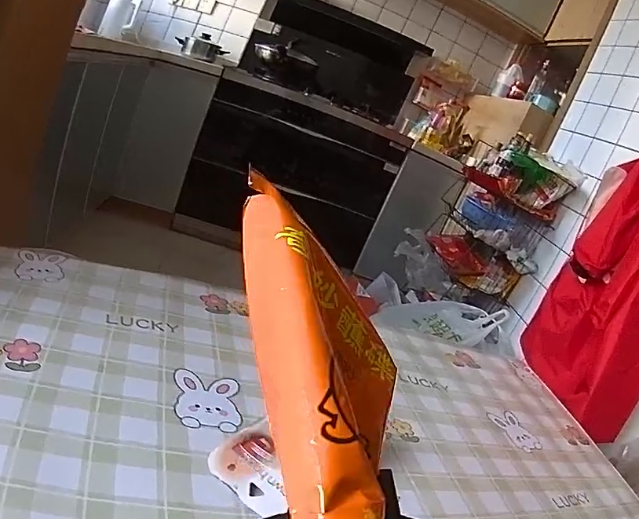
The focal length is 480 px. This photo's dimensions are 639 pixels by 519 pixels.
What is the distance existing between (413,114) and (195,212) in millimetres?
1273

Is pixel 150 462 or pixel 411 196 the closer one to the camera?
pixel 150 462

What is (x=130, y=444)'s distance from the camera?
37.8cm

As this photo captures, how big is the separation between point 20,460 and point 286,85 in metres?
2.104

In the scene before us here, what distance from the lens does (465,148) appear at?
92.24 inches

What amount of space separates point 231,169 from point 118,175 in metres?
0.532

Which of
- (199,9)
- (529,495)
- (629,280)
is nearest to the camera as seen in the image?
(529,495)

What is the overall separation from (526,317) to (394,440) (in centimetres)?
131.3

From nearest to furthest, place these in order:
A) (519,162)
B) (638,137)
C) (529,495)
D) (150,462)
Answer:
(150,462)
(529,495)
(638,137)
(519,162)

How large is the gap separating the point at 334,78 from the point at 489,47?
0.958 metres

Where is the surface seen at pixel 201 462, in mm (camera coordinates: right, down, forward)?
(-107, 175, 391)

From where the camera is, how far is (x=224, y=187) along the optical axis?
2201 millimetres

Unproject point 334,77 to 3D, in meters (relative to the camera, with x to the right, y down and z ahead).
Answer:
(0.067, -0.971, 2.435)

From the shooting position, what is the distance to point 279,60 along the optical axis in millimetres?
2143

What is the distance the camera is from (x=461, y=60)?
2.570 metres

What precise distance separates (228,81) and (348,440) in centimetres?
214.3

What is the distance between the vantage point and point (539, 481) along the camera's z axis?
55.8 centimetres

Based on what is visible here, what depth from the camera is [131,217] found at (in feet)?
7.107

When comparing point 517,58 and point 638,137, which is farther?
point 517,58

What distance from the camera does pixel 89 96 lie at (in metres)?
1.391

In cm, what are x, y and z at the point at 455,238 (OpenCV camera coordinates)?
(54.4, -9.6, 190.0)

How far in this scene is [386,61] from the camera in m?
2.452
